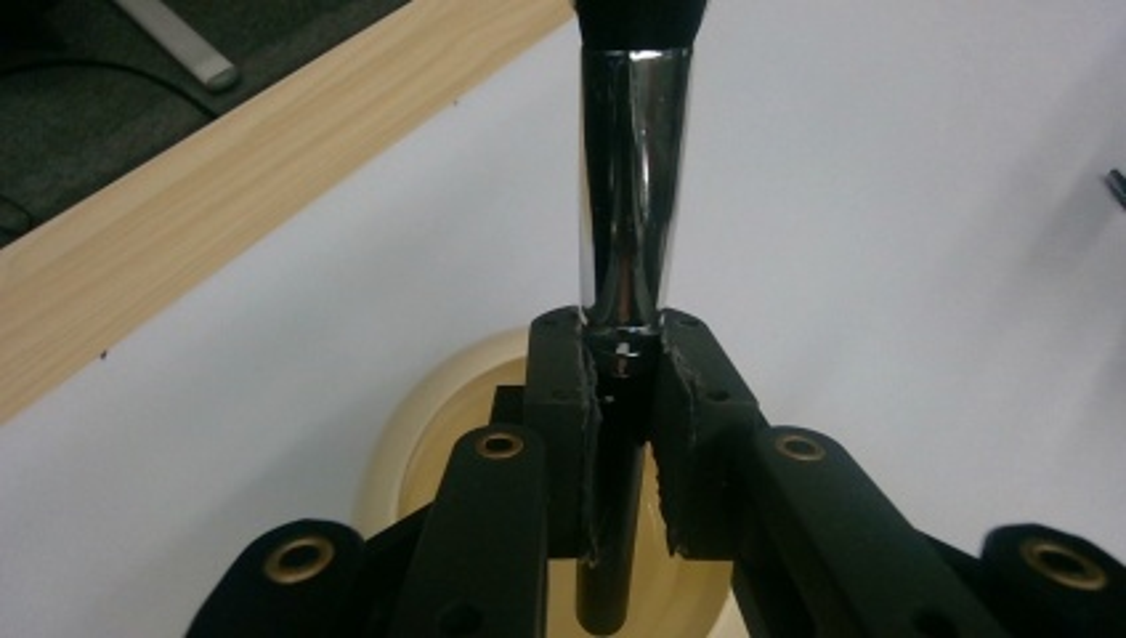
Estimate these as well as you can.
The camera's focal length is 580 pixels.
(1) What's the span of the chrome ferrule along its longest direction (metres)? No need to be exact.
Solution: 0.05 m
